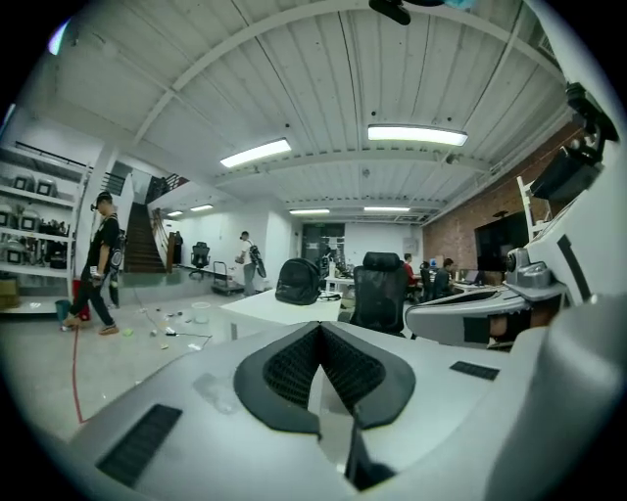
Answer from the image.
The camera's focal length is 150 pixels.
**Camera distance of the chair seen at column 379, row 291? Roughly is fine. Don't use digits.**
one hundred twenty-five centimetres

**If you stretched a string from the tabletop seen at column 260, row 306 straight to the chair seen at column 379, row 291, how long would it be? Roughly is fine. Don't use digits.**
one hundred centimetres

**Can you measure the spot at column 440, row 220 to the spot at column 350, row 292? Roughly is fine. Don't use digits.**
three hundred forty-eight centimetres

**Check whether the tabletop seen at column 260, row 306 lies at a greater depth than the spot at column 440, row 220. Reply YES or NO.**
NO

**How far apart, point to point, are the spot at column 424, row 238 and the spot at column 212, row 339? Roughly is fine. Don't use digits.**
six hundred forty centimetres

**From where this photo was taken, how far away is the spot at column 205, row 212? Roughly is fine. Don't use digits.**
four hundred fifty-four centimetres

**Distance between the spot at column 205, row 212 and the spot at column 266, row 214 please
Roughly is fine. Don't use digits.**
two hundred seventy-three centimetres

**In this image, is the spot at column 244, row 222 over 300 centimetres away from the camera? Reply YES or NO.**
YES

